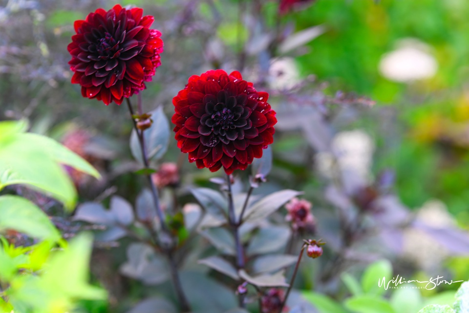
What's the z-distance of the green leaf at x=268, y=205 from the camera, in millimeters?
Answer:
about 561 mm
